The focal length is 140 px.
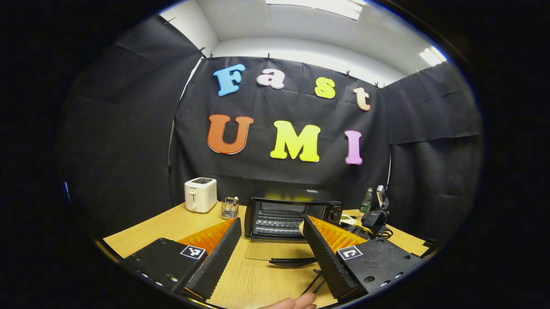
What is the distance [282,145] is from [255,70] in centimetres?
74.7

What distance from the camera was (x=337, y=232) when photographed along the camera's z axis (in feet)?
0.318

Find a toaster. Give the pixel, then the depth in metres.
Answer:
(200,194), 0.531 metres

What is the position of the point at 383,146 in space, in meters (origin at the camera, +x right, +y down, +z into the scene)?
(0.884, -0.081, 0.902)

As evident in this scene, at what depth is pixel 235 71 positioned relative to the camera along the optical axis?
933 millimetres

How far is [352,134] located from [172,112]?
1.337m

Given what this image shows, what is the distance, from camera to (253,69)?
3.123 feet

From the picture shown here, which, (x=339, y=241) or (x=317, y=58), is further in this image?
(x=317, y=58)

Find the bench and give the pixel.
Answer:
(254, 279)

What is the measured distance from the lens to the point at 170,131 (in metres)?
0.774

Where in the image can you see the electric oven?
(291, 218)

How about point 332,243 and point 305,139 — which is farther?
point 305,139

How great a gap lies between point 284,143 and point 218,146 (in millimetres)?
438

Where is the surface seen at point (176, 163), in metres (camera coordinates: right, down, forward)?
(-0.689, 0.066, 0.814)

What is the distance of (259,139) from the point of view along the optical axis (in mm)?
915

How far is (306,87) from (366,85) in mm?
671

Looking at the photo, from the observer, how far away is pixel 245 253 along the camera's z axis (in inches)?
12.52

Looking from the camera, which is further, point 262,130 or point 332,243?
point 262,130

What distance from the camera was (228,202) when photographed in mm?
560

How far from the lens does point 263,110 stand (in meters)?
0.940
